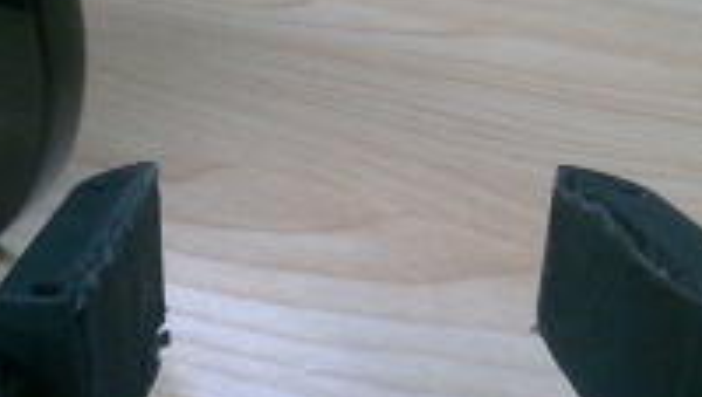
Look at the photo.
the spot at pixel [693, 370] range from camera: 8 cm.
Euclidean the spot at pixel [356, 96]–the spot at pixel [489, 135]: 5 cm.
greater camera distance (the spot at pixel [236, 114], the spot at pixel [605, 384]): The spot at pixel [236, 114].
